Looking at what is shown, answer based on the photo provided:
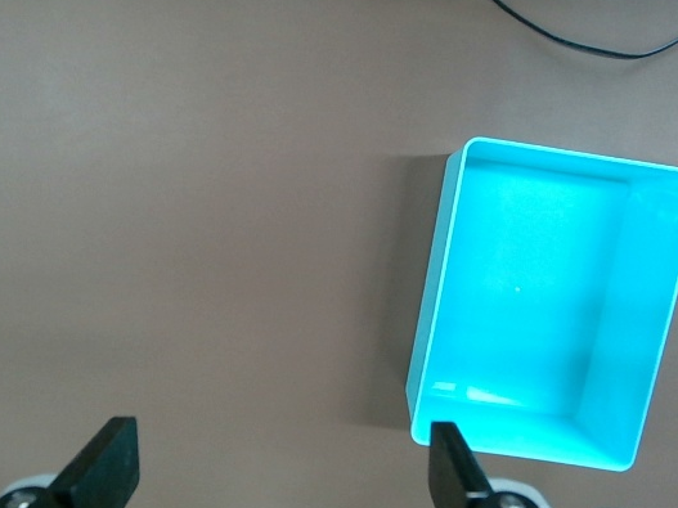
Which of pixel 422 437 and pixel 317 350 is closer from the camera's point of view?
pixel 422 437

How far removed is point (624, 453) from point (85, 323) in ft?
2.049

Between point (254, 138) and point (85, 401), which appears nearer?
point (254, 138)

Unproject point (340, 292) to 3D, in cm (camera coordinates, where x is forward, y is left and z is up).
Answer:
(60.2, -0.1, -4.6)

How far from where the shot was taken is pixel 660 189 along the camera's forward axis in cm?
53.8

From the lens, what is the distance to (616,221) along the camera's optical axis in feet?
1.951

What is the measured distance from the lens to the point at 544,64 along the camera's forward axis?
570 millimetres

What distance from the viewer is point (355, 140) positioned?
57.6 cm

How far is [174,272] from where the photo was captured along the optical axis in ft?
1.940

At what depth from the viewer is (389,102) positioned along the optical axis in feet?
1.872

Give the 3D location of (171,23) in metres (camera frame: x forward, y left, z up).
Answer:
(0.550, 0.189, 0.260)

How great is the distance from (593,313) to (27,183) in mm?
693

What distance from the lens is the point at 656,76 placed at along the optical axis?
1.889ft

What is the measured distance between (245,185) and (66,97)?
22.9 centimetres

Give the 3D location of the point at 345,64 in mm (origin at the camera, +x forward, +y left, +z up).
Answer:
(563, -7, 215)

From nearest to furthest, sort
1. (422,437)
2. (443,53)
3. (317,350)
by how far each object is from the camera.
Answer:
(422,437)
(443,53)
(317,350)

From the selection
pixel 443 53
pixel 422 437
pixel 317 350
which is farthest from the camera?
pixel 317 350

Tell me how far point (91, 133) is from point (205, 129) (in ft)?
0.435

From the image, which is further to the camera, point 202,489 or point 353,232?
point 202,489

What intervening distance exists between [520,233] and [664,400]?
11.28 inches

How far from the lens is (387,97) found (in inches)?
22.44

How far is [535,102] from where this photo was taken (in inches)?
22.68

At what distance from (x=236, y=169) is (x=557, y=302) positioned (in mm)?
415
